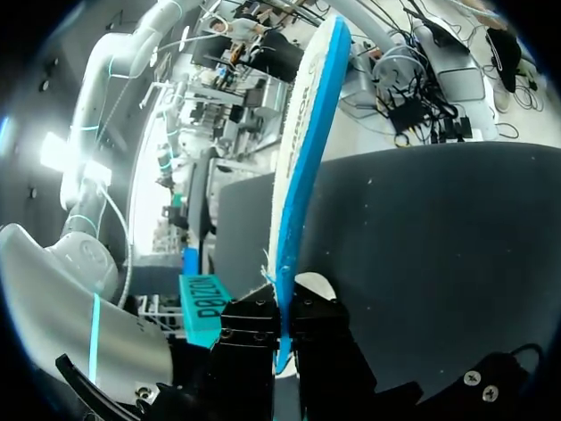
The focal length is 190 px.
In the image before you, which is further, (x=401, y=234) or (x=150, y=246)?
(x=150, y=246)

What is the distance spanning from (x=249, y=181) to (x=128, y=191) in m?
5.22

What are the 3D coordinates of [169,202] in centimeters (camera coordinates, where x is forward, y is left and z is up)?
(451.4, 301.8, 25.6)

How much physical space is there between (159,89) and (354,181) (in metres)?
6.06

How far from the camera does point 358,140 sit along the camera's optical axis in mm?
985

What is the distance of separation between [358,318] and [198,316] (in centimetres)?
40.2

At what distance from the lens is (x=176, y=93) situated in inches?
52.46

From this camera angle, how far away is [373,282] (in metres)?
0.18

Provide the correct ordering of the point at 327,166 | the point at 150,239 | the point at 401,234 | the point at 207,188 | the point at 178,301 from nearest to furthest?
the point at 401,234, the point at 327,166, the point at 207,188, the point at 178,301, the point at 150,239

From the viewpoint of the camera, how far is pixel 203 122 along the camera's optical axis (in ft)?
11.27

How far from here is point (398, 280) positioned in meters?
0.15

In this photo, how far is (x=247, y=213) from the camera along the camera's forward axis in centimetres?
49.7

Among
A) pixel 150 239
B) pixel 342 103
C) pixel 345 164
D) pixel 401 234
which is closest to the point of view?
pixel 401 234

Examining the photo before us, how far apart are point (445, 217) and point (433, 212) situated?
0.044 ft

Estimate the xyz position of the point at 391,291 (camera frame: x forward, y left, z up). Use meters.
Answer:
(0.158, -0.116, -0.083)

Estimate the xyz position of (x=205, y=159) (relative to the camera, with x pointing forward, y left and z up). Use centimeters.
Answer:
(145.0, 62.6, 43.2)

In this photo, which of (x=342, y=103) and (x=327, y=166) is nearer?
(x=327, y=166)

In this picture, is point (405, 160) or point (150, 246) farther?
point (150, 246)

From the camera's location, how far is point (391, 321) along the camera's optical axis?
5.85 inches

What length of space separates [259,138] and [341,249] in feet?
7.17

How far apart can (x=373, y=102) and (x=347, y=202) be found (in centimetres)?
84.1

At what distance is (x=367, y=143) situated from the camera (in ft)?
3.04

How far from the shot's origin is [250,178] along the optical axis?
0.52 m
